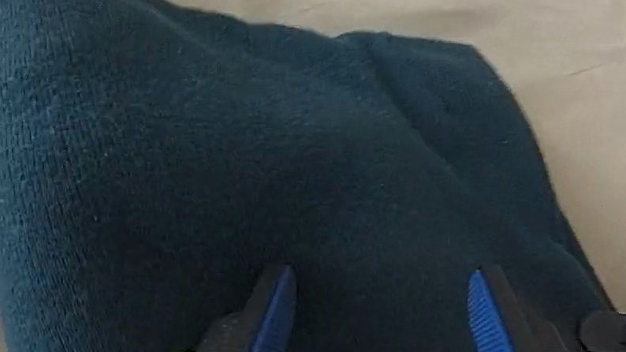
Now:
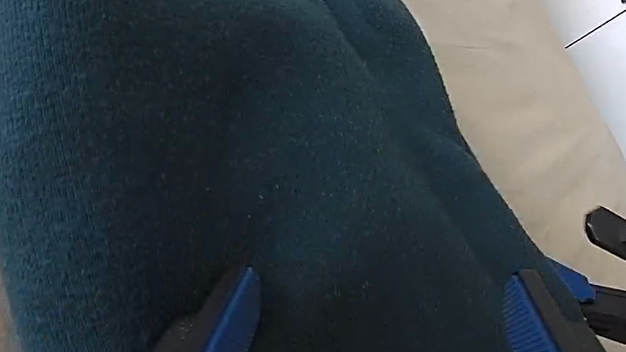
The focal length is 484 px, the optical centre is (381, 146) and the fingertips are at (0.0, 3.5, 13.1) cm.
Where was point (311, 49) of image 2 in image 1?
[380, 172]
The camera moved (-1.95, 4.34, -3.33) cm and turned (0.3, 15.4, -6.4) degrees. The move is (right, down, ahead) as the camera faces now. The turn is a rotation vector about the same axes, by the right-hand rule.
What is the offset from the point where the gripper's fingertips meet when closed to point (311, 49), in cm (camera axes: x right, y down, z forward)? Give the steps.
Same point in image 1: (380, 172)
Lens distortion: small
With the camera's turn undone = (380, 172) rotated by (-0.3, -15.4, 6.4) degrees = (244, 168)
Shift in y = 168 - 49 = 119 px
Pixels from centre = 168 - 146 = 22 px
Depth = (focal length * move down - pixels from centre * move ahead) / shift = (484 * 4.34 - 22 * (-3.33)) / 119 = (2100.56 - (-73.26)) / 119 = 2173.82 / 119 = 18.3 cm
Right of the camera = (x - centre x) * depth / focal length = (311 - 381) * 18.3 / 484 = -2.6 cm
Down from the camera = (y - centre y) * depth / focal length = (49 - 146) * 18.3 / 484 = -3.7 cm
From the fingertips = (right, down, depth) - fingertips = (-2.6, -3.7, 18.3) - (0.0, 3.5, 13.1) = (-2.6, -7.2, 5.2) cm
Between the fingers? no
